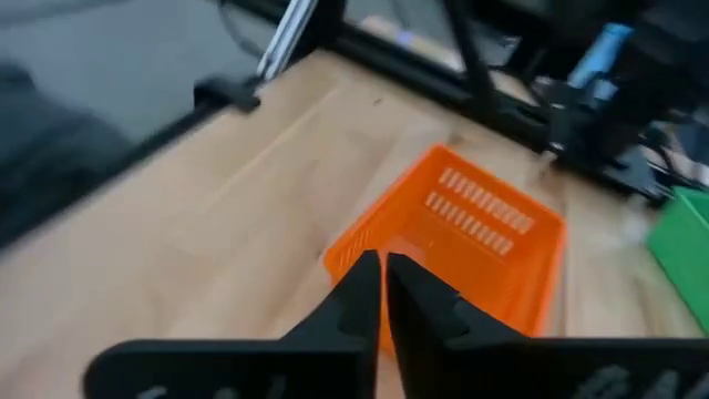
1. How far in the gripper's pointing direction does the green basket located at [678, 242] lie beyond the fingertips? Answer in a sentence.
In the pointing direction, the distance still to close between the jaws and the green basket located at [678, 242] is 0.194 meters.
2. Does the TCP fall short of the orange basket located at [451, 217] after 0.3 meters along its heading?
nope
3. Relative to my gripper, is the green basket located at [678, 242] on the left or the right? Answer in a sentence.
To reach the green basket located at [678, 242], the hand has to go right.
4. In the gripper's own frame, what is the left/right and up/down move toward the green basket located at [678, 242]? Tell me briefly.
Shift 0.282 meters right and 0.091 meters down.
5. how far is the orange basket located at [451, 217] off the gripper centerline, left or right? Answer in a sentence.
Lining my fingers up with the orange basket located at [451, 217] takes a sideways move of 0.069 meters right.
